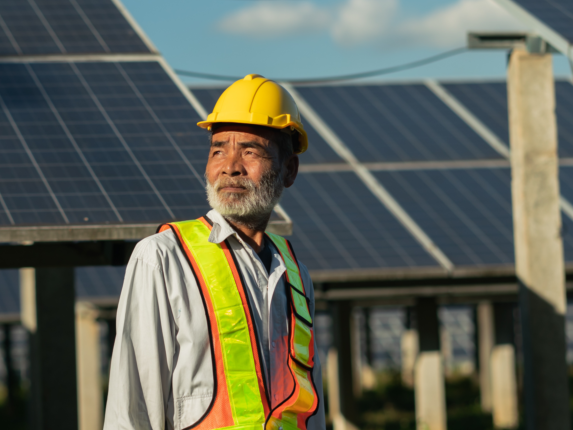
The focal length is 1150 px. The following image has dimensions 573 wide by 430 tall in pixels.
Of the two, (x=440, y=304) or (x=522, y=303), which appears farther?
(x=440, y=304)

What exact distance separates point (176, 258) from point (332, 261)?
844 centimetres

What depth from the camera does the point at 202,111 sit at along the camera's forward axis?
23.1 feet

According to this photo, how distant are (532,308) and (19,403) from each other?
81.0ft

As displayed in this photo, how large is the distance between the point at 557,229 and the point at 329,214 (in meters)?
4.57

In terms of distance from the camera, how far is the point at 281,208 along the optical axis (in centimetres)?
843

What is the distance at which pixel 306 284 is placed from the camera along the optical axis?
12.7 feet

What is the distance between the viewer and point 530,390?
28.4ft

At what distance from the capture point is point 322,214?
13.0 meters

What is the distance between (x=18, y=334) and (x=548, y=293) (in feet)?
129

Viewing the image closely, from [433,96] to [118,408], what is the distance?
14858 millimetres

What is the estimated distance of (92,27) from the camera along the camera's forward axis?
899 centimetres

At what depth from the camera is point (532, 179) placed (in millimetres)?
8702

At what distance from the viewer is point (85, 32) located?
8890 mm

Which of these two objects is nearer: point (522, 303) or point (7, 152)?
point (7, 152)

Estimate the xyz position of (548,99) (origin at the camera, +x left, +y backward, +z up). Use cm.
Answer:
(-199, -882, 88)

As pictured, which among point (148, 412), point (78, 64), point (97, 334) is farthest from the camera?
point (97, 334)

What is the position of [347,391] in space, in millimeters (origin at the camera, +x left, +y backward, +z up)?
(-1026, -19175, -2957)

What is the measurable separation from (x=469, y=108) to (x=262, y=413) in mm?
14197

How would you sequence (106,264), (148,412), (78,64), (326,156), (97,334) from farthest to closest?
(97,334) > (326,156) > (78,64) > (106,264) > (148,412)

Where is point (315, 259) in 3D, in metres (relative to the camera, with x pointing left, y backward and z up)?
(-0.30, -11.94, -0.47)

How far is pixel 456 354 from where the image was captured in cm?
4609

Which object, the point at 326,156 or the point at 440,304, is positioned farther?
the point at 440,304
